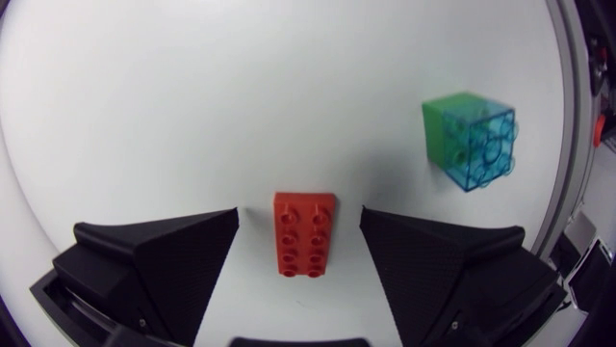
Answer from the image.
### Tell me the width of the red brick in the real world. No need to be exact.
3 centimetres

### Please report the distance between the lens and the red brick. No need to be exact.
11 centimetres

